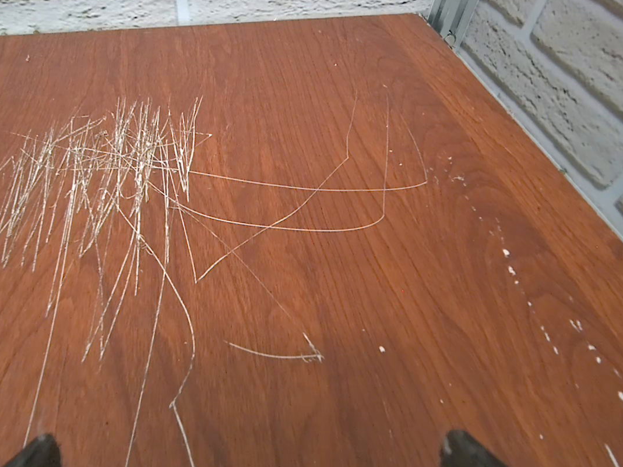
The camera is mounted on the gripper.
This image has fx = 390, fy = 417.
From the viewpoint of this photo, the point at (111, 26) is 354mm away.
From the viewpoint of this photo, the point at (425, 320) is 203mm away.
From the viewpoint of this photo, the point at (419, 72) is 354mm away.
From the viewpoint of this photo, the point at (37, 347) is 162mm away.
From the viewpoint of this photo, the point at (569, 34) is 323mm away.
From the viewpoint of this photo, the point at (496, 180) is 277mm away.
